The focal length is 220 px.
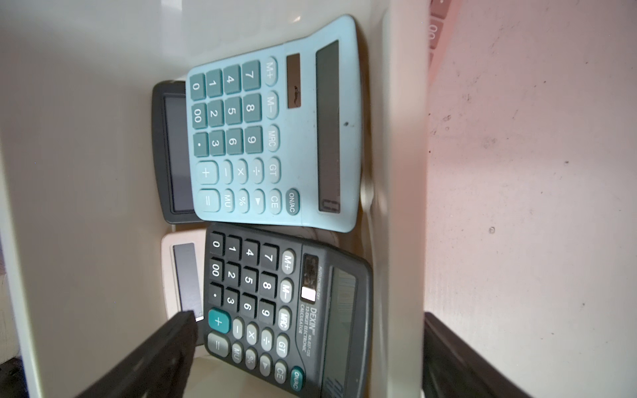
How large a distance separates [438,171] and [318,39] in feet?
0.48

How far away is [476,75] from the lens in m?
0.19

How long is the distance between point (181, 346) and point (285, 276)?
87 millimetres

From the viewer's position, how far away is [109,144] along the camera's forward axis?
17.0 cm

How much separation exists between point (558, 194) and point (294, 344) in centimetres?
24.4

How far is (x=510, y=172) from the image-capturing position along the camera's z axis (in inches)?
7.53

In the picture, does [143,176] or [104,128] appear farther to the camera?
[143,176]

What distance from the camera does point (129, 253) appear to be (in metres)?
0.18

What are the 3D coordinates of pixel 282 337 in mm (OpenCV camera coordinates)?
(-19, 100, 172)

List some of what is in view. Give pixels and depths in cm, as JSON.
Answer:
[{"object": "light blue calculator", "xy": [272, 130], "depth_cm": 15.7}]

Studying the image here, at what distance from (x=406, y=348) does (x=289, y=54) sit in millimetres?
160

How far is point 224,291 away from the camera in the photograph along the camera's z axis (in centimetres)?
19.1

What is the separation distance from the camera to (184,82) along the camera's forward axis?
189 millimetres

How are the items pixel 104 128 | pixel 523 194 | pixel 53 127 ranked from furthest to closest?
pixel 523 194
pixel 104 128
pixel 53 127

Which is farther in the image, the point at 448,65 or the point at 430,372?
the point at 448,65

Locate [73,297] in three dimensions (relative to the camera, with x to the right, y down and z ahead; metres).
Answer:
(-0.158, 0.062, 0.150)

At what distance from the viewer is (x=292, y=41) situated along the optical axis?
14.6cm

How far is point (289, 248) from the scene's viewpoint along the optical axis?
16.4cm
